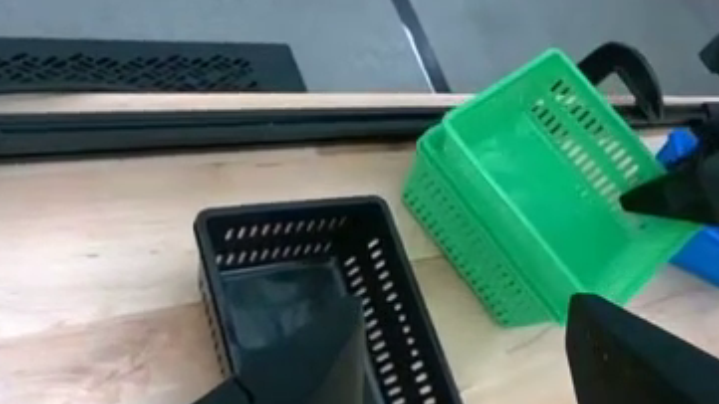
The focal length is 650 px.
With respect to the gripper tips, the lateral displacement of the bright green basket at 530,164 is 0.09 metres to the right.
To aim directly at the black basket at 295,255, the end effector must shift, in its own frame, down.
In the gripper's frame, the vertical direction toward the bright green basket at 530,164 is down.
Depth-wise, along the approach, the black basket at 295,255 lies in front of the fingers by 0.26 metres.
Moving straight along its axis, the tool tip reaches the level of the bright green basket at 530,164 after 0.39 metres.
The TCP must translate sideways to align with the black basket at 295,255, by 0.08 metres to the left.
